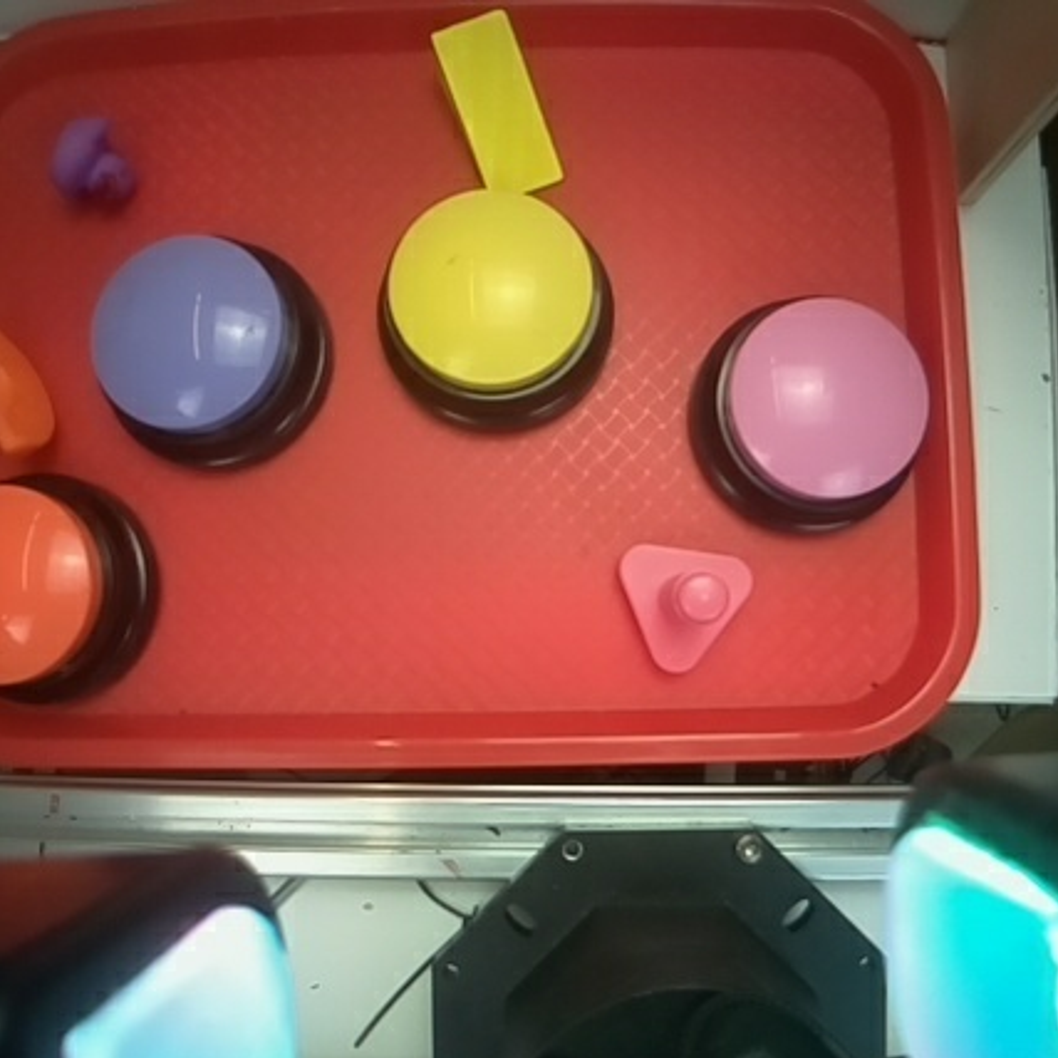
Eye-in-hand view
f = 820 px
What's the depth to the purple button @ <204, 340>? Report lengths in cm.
26.4 cm.
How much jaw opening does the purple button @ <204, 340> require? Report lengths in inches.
2.7 in.
